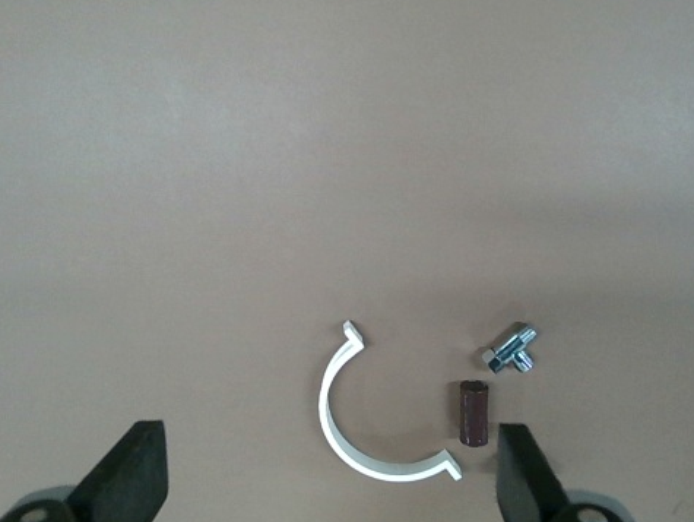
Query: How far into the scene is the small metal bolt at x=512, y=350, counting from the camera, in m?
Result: 0.567 metres
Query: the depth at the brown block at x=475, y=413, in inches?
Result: 22.6 inches
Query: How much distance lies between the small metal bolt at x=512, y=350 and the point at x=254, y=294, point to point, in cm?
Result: 26.7 centimetres
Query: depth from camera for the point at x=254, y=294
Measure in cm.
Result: 58.8 centimetres
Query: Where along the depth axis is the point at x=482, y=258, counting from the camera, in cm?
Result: 57.0 centimetres
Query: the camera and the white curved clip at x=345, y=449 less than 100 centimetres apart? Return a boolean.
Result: True
